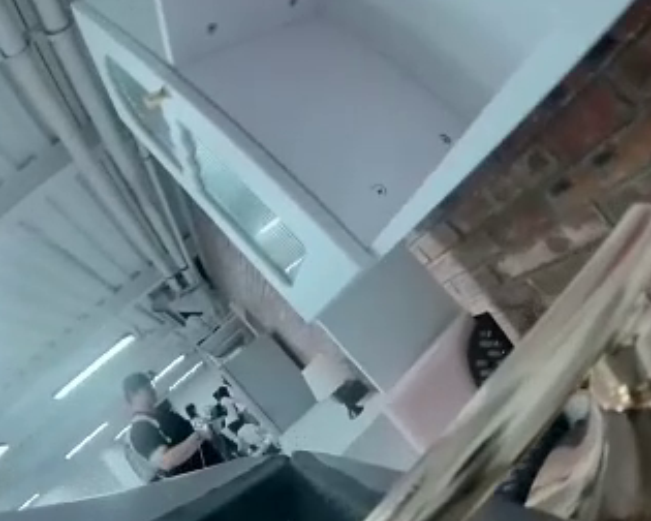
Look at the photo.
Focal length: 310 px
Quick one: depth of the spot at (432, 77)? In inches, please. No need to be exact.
15 inches.

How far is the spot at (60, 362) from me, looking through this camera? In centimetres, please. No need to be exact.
Looks like 258 centimetres.

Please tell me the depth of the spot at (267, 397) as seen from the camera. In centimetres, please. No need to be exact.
Depth: 248 centimetres.

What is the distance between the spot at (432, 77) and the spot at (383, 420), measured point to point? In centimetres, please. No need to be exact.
Close to 140 centimetres.

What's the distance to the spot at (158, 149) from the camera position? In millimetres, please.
The camera is 565 millimetres from the spot at (158, 149).

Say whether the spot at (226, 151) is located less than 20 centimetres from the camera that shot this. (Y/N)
N.

